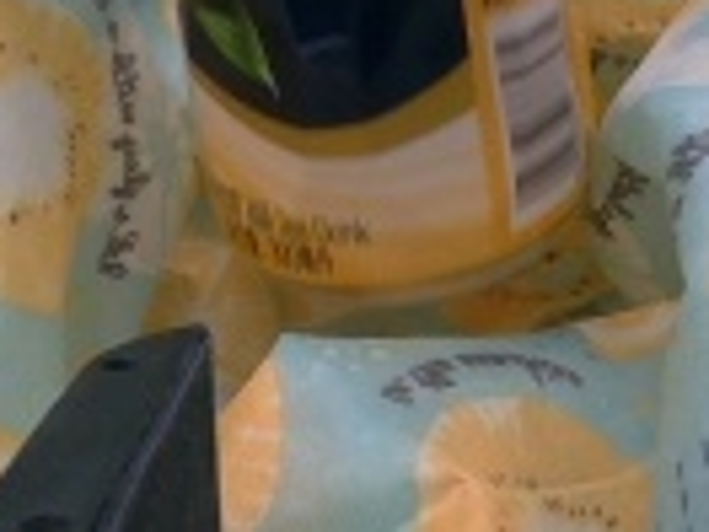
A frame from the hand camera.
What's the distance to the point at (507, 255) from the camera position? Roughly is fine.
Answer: 7 inches
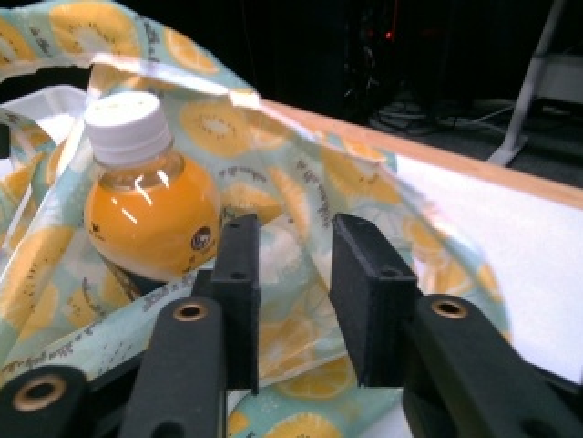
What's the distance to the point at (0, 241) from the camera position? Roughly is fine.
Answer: 9 inches
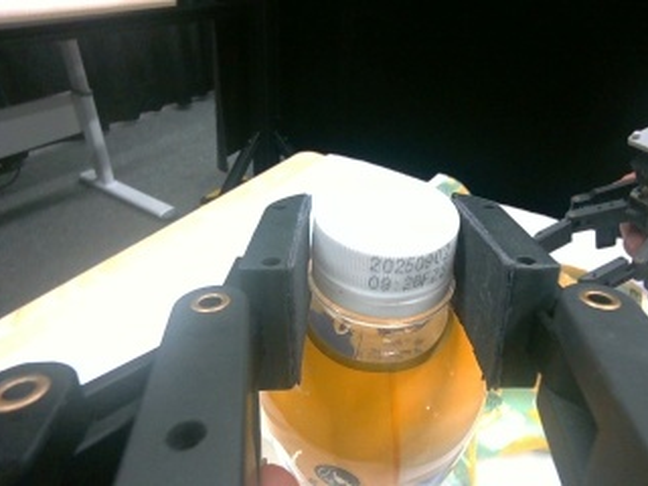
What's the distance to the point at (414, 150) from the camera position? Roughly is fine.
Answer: 51 inches
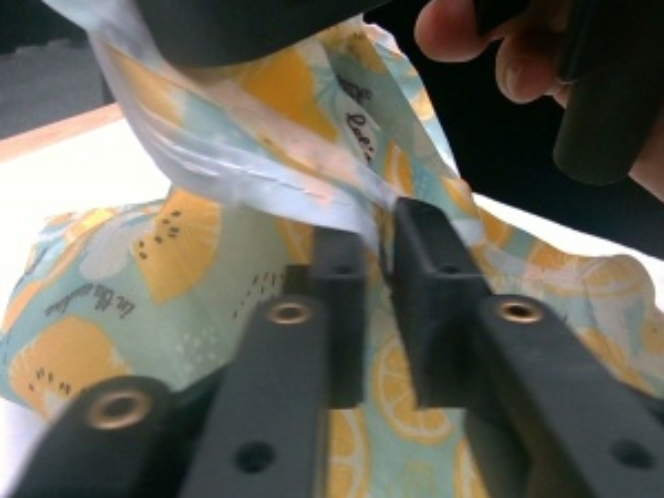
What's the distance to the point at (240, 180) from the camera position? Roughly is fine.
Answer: 3 inches
